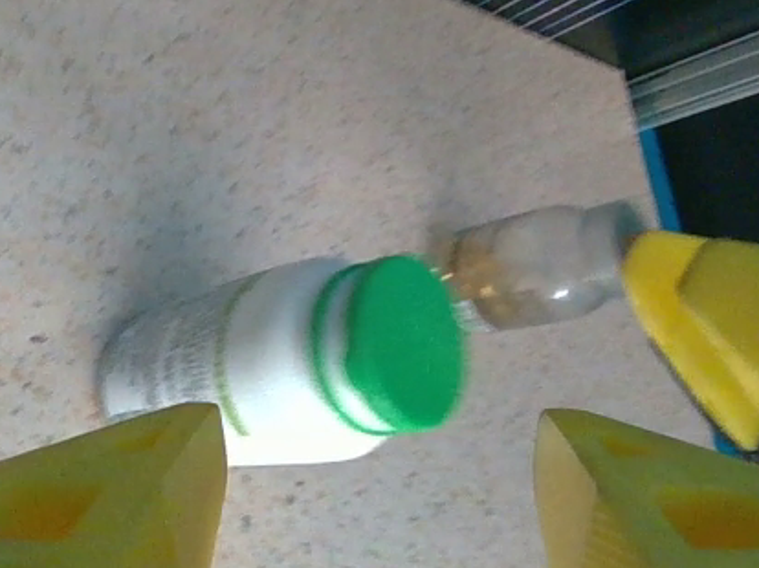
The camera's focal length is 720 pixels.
The breadth of the bottle at (325, 356) is about 46mm.
The camera is separated from the bottle at (325, 356) by 154mm.
